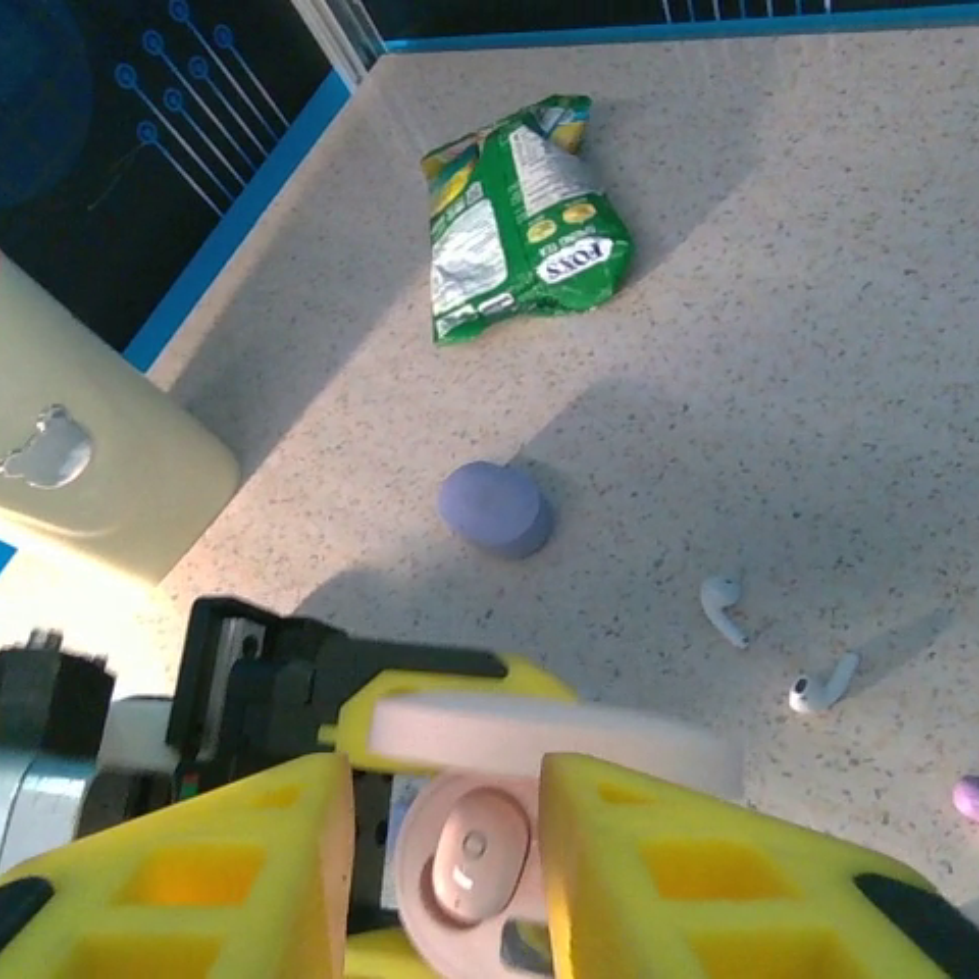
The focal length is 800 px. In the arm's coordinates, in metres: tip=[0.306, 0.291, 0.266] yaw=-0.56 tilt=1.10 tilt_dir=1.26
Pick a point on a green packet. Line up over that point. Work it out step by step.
Green packet: at (527, 235)
Going straight down, the gripper lands at: (759, 947)
Offset right in the picture ≈ -0.045 m
Offset up in the picture ≈ 0.366 m
Picture right, in the arm's axes = (cos(yaw), sin(yaw)) = (cos(-0.56), sin(-0.56)) = (0.847, -0.531)
Picture up, in the arm's axes = (-sin(yaw), cos(yaw)) = (0.531, 0.847)
Move = offset right × picture right + offset up × picture up = -0.045 × (0.847, -0.531) + 0.366 × (0.531, 0.847) = (0.156, 0.334) m
New position = tip + move = (0.306, 0.291) + (0.156, 0.334) = (0.462, 0.625) m
Length of the move = √(0.156² + 0.334²) = 0.369 m
Lined up before moving (within 0.02 m)? 0.369 ≥ 0.02, so no
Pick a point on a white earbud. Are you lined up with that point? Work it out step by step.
White earbud: at (723, 592)
Going straight down, the gripper lands at: (759, 947)
Offset right in the picture ≈ 0.016 m (measured in the arm's xy plane; from this camera angle, the point appears left of the landing spot)
Offset up in the picture ≈ 0.131 m
Picture right, in the arm's axes = (cos(yaw), sin(yaw)) = (cos(-0.56), sin(-0.56)) = (0.847, -0.531)
Picture up, in the arm's axes = (-sin(yaw), cos(yaw)) = (0.531, 0.847)
Move = offset right × picture right + offset up × picture up = 0.016 × (0.847, -0.531) + 0.131 × (0.531, 0.847) = (0.083, 0.102) m
New position = tip + move = (0.306, 0.291) + (0.083, 0.102) = (0.389, 0.393) m
Length of the move = √(0.083² + 0.102²) = 0.132 m
Lined up (within 0.02 m)? 0.132 ≥ 0.02, so no
